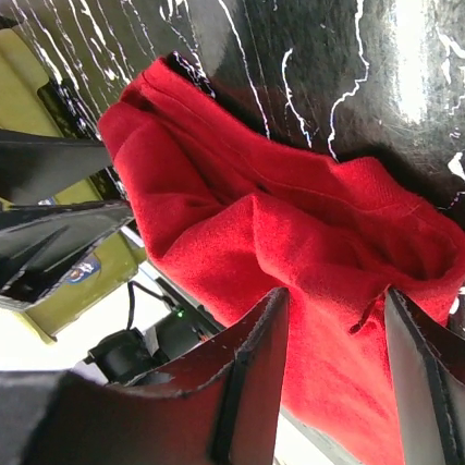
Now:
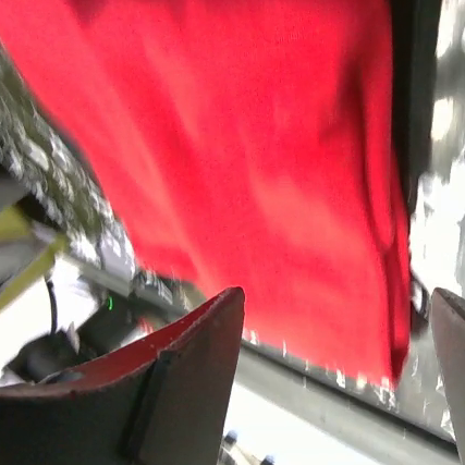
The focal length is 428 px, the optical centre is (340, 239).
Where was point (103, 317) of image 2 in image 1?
[173, 322]
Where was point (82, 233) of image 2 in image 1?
hidden
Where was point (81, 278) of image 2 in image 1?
[158, 280]
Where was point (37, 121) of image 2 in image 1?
hidden
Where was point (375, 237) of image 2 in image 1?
hidden
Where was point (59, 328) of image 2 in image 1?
[133, 326]
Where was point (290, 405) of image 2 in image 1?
[328, 449]
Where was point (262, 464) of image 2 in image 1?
out of view
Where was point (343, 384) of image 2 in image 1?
hidden
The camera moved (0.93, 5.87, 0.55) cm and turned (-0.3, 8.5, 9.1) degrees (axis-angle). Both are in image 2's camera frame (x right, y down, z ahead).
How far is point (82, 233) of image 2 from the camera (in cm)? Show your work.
In image 1: hidden, so can't triangulate
Depth ~ 48.5 cm
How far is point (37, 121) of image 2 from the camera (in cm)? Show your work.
In image 1: hidden, so can't triangulate
Depth ~ 33.6 cm
